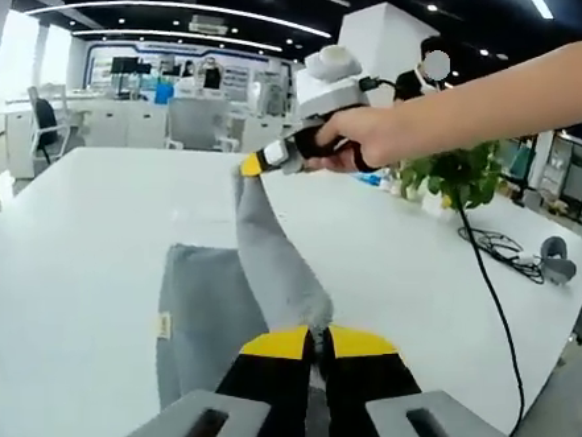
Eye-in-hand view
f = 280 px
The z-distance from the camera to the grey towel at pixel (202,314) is 12.6 inches.
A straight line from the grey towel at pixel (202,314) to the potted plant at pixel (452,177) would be 29.2 inches long.
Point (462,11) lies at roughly 94.4 inches from the camera.
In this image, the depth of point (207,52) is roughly 215.8 inches.
